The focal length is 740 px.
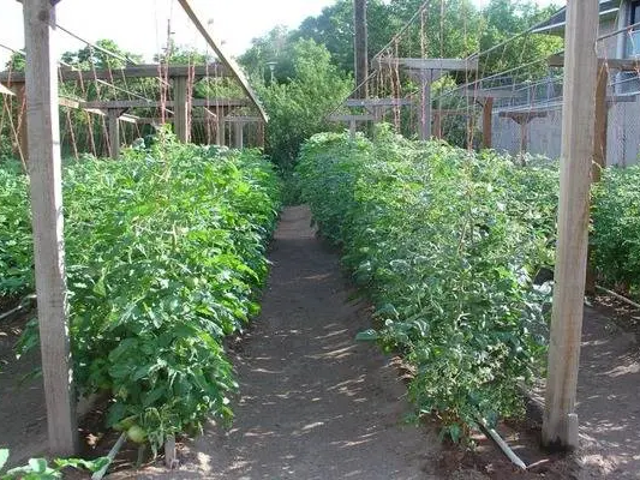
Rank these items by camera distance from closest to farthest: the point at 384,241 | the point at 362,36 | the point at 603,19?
the point at 384,241, the point at 362,36, the point at 603,19

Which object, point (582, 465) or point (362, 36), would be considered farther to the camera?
point (362, 36)

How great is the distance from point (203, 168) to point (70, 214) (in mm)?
1234

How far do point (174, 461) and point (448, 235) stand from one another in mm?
2028

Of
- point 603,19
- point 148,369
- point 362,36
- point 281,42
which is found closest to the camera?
point 148,369

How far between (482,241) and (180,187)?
185 cm

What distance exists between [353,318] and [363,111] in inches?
695

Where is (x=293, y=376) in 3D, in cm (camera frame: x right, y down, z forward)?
(-23, 117, 633)

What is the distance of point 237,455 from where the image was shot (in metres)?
4.60

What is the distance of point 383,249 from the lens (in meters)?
5.27

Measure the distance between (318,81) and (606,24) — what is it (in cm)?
1136

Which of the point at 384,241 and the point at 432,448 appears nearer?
the point at 432,448

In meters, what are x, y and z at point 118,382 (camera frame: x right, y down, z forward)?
(-1.09, 0.77, 3.97)

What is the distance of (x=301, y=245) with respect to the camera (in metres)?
14.2

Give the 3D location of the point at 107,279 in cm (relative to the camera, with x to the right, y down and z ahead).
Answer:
(-118, 22, 407)

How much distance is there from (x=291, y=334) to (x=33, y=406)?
9.63 feet

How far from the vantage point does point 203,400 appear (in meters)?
4.01

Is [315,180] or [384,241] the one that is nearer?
[384,241]

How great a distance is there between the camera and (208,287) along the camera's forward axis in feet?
13.9

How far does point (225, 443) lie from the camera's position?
15.6ft

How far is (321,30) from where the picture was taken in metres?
59.7

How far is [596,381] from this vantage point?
5.89 metres

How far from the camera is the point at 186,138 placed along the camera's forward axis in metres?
7.74
